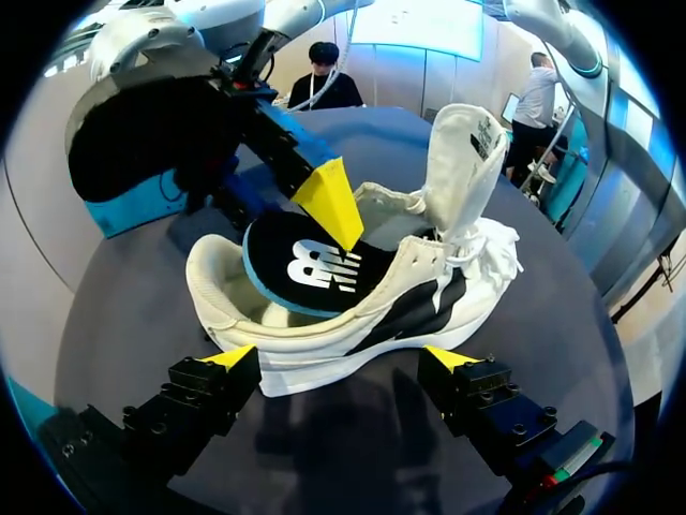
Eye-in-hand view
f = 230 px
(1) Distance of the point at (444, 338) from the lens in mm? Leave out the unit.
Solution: 148
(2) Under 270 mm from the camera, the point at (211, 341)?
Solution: Yes.
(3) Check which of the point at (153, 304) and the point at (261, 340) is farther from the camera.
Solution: point at (153, 304)
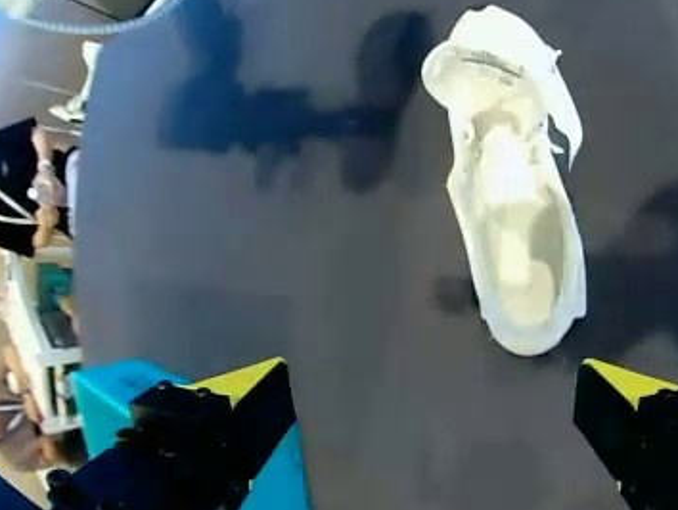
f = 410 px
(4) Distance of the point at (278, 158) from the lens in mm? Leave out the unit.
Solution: 462
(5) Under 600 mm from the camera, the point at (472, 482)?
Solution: Yes.
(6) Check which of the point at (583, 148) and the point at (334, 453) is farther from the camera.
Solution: point at (334, 453)
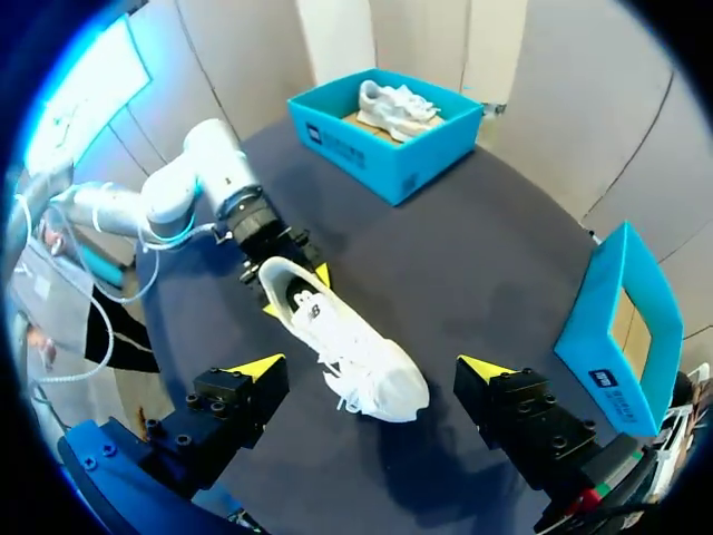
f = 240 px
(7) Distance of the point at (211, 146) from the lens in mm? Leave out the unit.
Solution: 276
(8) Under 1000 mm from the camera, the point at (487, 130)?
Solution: No.
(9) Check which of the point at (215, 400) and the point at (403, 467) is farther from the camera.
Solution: point at (403, 467)
